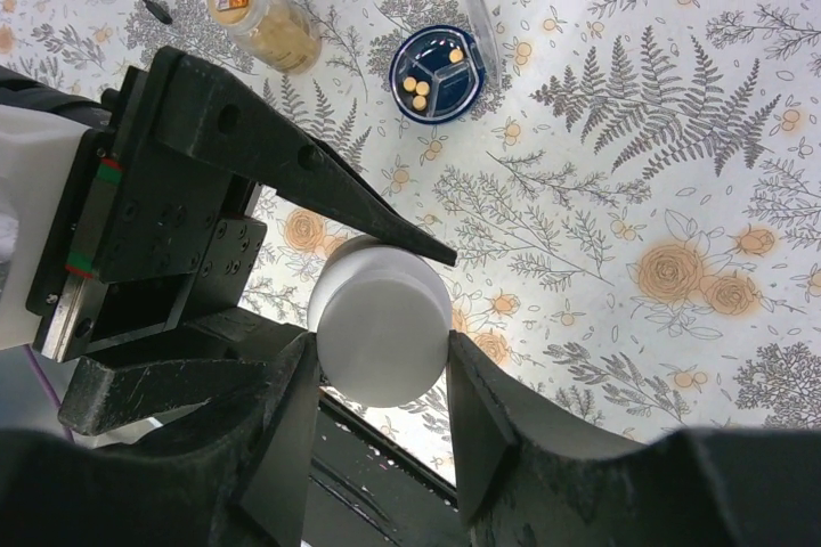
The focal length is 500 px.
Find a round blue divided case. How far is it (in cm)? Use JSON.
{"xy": [421, 63], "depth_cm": 38.2}
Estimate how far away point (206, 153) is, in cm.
12.0
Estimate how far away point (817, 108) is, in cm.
31.7
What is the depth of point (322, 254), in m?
0.434
